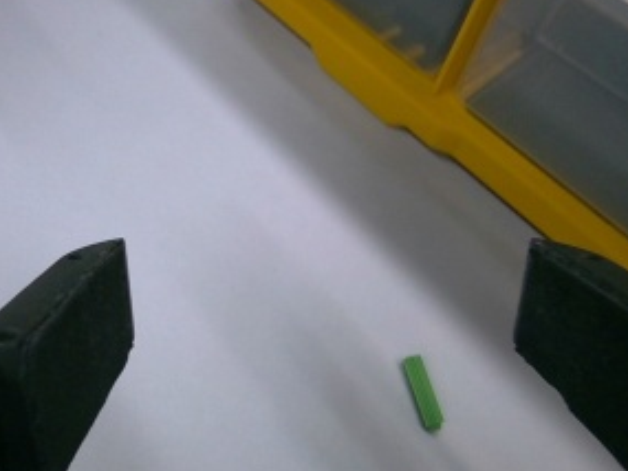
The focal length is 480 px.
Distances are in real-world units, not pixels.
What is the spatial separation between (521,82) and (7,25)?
0.24 meters

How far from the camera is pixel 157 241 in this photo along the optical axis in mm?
184

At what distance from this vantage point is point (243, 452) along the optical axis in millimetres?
153

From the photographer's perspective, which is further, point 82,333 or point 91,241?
point 91,241

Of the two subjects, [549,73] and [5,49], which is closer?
[549,73]

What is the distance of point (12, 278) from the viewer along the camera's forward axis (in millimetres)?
169

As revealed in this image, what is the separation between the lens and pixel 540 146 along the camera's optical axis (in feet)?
0.63

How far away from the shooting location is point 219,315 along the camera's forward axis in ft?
0.57

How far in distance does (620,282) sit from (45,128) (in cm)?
21.5

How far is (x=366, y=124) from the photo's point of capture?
0.23 metres

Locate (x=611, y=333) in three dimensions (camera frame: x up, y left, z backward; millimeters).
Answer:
(-16, -47, -79)

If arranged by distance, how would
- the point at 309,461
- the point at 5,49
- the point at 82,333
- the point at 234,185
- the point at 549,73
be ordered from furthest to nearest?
the point at 5,49, the point at 234,185, the point at 549,73, the point at 309,461, the point at 82,333

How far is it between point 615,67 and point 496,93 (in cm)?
4.3

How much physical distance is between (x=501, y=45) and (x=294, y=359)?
13.8 cm

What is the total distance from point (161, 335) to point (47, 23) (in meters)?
0.18

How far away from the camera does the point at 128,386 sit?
157 mm

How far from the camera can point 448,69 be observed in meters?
0.20

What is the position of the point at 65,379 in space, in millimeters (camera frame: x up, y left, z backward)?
(-22, 38, -71)

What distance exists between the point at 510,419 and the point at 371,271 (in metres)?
0.07

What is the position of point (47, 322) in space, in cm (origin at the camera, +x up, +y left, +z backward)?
(-1.3, 3.9, -6.7)

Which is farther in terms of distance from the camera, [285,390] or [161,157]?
[161,157]

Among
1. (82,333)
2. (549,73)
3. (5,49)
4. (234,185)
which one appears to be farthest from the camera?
(5,49)

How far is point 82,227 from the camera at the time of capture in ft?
0.60
